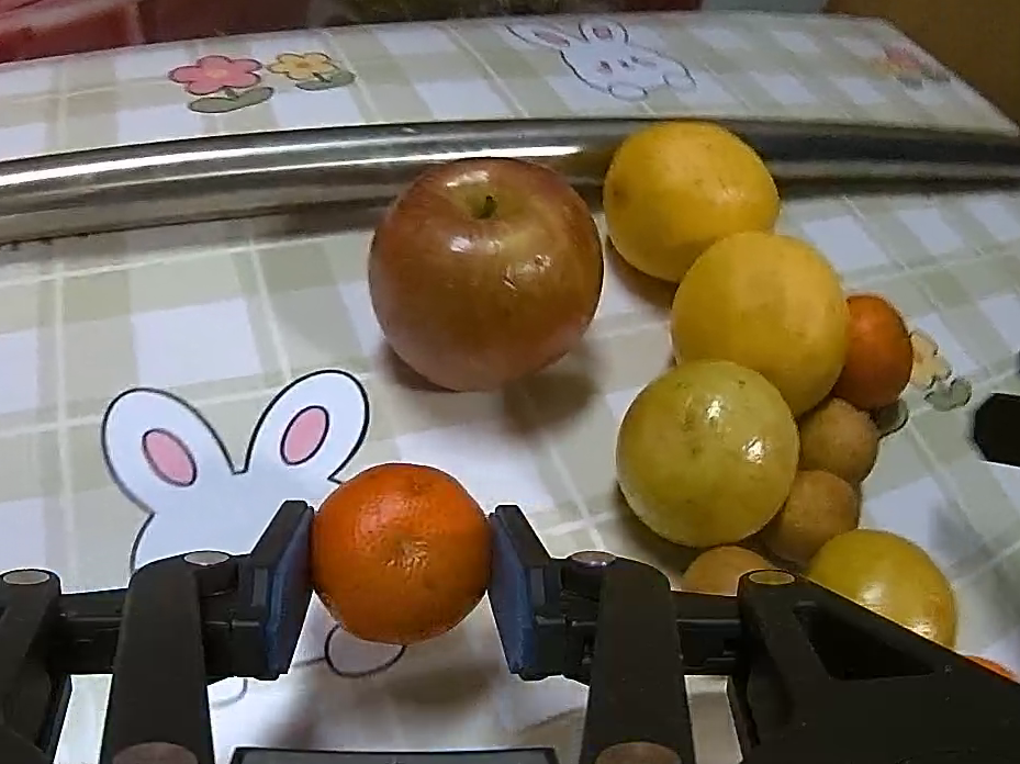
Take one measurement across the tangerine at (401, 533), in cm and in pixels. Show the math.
Actual size ≈ 3.3 cm
Endpoints: (401, 463), (401, 643)
Apparent size = 643 − 463 = 180 px
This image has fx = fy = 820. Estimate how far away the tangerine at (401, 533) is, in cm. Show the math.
Distance from the camera = focal length × actual size ÷ apparent size = 820 × 3.3 ÷ 180 = 15.0 cm
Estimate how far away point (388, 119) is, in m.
0.338
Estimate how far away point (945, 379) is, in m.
0.261
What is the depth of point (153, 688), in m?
0.073
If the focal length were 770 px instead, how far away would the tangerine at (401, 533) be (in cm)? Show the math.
Distance from the camera = focal length × actual size ÷ apparent size = 770 × 3.3 ÷ 180 = 14.1 cm
